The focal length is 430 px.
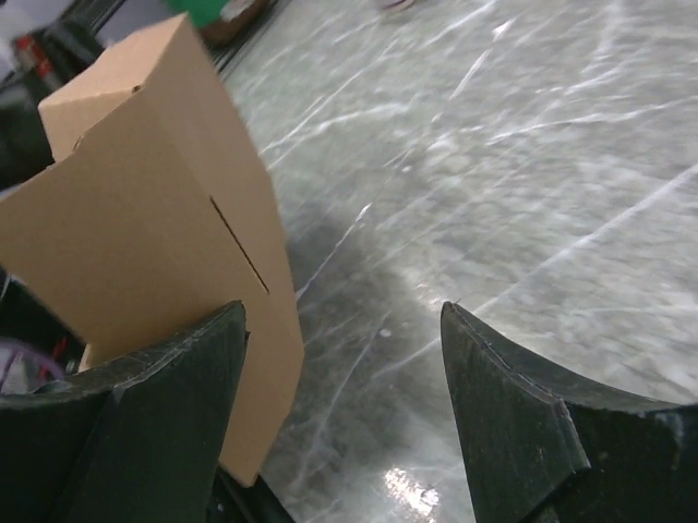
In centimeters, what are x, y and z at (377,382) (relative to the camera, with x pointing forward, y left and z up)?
(29.4, -1.4, -8.5)

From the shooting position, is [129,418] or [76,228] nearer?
[129,418]

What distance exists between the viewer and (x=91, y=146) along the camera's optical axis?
0.106 m

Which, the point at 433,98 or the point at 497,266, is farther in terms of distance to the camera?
the point at 433,98

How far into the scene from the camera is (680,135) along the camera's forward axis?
0.275m

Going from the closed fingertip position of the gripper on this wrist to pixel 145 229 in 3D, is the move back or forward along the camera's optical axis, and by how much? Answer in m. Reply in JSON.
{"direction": "back", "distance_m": 0.028}

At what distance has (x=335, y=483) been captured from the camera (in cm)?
27.7

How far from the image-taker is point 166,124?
0.430ft

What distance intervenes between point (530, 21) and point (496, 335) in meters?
0.368

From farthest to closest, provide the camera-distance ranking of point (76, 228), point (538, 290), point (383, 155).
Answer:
1. point (383, 155)
2. point (538, 290)
3. point (76, 228)

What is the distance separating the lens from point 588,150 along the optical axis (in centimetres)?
29.8

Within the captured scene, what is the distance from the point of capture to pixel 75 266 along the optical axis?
11.2 centimetres

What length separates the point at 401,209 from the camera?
34.8 cm

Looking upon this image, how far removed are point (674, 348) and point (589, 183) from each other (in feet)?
0.382

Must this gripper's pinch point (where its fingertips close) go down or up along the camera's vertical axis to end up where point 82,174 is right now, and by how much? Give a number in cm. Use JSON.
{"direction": "up", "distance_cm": 3.9}

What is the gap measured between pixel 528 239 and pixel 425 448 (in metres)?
0.152

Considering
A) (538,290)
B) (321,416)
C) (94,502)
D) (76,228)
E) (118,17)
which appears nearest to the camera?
(94,502)

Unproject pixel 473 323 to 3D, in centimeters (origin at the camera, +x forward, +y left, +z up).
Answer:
(12.1, -3.3, -1.8)

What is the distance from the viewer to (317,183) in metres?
0.404

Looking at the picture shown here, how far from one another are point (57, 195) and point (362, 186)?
0.289 metres

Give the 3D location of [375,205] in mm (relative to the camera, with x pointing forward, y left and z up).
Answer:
(362, -16, 45)

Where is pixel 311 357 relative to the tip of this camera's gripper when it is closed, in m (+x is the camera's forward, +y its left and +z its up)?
(0.176, 0.029, -0.056)

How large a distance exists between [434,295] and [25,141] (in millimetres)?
289

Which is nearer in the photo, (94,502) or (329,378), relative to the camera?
(94,502)

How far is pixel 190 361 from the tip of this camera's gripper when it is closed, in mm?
60

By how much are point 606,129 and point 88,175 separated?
31.8 centimetres

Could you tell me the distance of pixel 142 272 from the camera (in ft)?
0.405
